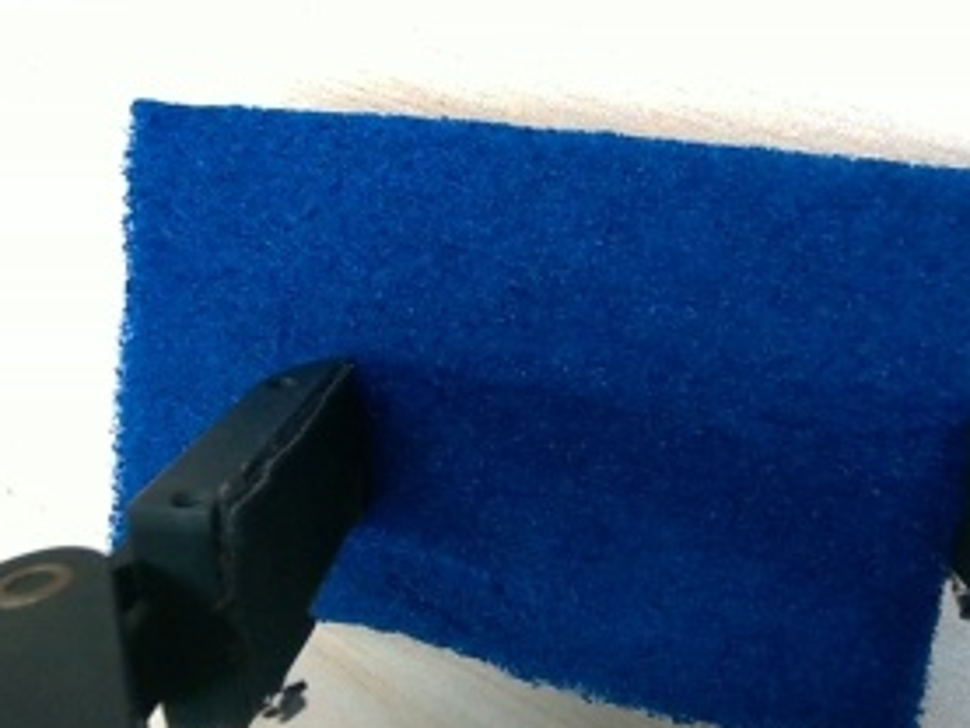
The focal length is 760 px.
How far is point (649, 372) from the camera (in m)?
0.091
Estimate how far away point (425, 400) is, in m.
0.092
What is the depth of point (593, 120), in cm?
12.1
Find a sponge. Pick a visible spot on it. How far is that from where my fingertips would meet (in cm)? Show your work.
Where the fingertips would meet: at (626, 400), depth ≈ 11.2 cm
Sponge: at (579, 372), depth ≈ 9.3 cm
Ahead = object depth − fingertip depth = 9.3 − 11.2 = -1.9 cm
Right of the fingertips ≈ -0.7 cm
Down from the fingertips ≈ -0.5 cm
Distance = √(ahead² + right² + down²) = √((-1.9)² + (-0.7)² + (-0.5)²) = 2.1 cm
